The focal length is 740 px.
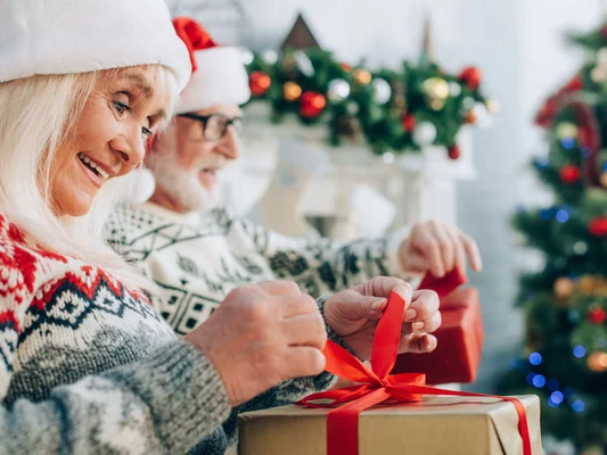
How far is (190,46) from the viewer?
5.13 ft

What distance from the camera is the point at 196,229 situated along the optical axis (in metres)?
1.62

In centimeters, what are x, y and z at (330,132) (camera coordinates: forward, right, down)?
(277, 10, -36)

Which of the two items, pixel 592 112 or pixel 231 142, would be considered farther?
pixel 592 112

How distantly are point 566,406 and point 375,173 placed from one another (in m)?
1.39

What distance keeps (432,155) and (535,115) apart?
30.5 inches

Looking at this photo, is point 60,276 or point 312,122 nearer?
point 60,276

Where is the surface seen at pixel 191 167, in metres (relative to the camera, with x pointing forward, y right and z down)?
(1.69, -0.26, -0.14)

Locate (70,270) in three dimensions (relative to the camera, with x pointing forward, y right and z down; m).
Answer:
(0.77, -0.24, 0.04)

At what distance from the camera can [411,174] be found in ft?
10.3

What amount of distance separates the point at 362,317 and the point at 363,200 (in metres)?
1.86

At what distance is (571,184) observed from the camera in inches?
132

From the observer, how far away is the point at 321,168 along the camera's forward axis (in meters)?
2.87

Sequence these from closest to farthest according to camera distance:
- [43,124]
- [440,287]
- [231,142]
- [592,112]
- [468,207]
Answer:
[43,124] → [440,287] → [231,142] → [592,112] → [468,207]

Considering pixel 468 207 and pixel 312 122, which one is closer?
pixel 312 122

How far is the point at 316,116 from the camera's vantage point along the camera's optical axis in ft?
8.80

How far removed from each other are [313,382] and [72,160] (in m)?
0.44

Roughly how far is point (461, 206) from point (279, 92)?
1.81 metres

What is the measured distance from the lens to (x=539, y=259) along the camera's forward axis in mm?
4249

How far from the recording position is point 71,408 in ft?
2.01

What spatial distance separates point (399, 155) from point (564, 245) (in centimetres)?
91

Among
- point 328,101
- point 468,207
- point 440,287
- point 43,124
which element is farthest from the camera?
point 468,207

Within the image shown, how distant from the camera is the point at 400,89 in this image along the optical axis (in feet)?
9.11
